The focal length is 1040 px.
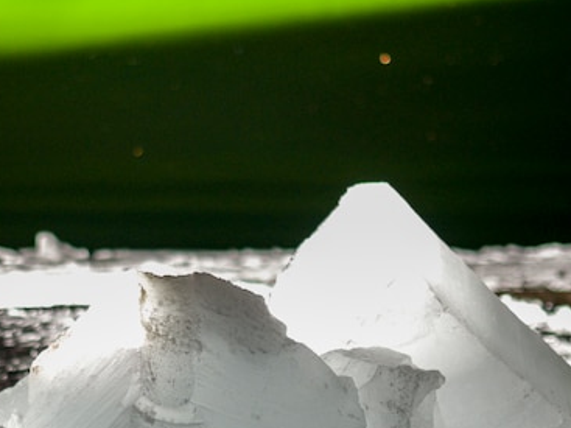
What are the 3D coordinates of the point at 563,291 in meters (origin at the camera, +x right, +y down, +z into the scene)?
(2.22, 0.63, 8.55)

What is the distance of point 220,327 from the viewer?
203 cm

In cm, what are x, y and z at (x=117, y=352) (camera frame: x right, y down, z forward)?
(-34, 28, 209)

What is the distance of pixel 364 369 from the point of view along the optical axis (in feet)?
7.14

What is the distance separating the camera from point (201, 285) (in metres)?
2.09

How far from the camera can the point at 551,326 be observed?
5.76m

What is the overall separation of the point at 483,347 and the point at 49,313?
4.24 m

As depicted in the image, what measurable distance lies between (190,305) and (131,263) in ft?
32.7

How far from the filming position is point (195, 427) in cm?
187

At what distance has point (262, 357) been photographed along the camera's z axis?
6.65ft

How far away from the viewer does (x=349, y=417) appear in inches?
78.1

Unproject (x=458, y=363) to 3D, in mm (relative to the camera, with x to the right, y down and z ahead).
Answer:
(406, 355, 2498)

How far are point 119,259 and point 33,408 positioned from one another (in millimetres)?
11430

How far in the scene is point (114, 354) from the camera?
2091 mm

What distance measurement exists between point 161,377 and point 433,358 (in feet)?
2.72

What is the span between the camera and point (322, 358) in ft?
7.35

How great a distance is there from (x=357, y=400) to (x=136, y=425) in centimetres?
44
